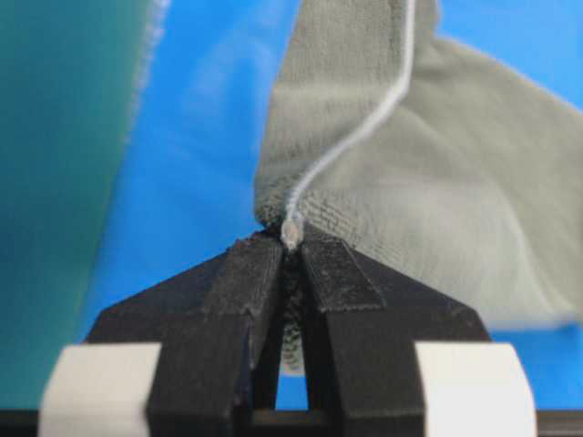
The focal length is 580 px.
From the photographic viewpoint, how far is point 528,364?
0.426 m

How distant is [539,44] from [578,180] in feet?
0.431

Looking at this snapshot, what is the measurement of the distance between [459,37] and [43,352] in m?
0.457

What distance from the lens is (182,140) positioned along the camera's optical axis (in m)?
0.539

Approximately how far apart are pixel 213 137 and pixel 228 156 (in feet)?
0.080

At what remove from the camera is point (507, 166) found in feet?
1.494

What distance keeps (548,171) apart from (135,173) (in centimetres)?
35.9

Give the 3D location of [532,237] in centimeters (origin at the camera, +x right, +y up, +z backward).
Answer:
(19.1, -1.7, -43.9)

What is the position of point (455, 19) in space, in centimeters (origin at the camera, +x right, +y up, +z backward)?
(15.9, 17.8, -52.6)

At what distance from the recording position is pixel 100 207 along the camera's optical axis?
1.748ft

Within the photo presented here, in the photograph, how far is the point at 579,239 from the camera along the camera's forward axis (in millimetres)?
441

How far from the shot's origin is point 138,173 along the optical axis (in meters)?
0.544

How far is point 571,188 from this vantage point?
452mm

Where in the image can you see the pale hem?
(363, 127)

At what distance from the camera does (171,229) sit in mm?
515
